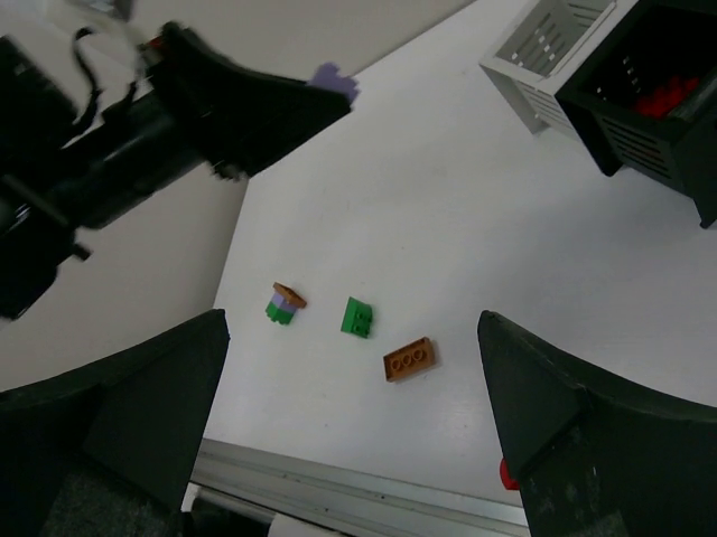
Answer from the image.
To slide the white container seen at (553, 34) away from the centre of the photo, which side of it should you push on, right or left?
Left
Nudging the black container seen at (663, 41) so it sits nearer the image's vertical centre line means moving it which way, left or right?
Left
